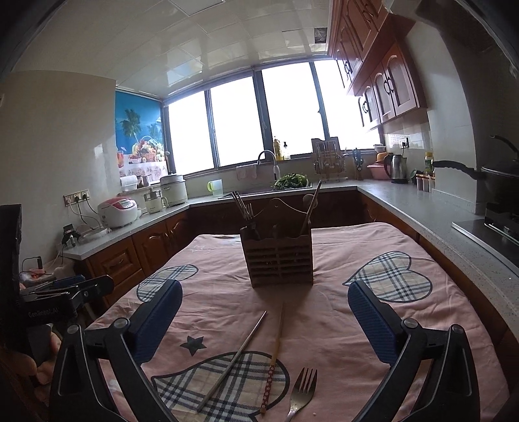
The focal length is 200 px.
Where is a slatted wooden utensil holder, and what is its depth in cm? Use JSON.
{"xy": [280, 258], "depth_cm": 41.5}
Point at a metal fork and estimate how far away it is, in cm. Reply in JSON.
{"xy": [303, 390], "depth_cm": 17.9}
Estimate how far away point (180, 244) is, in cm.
156.2
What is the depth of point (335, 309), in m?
0.32
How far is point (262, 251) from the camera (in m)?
0.42
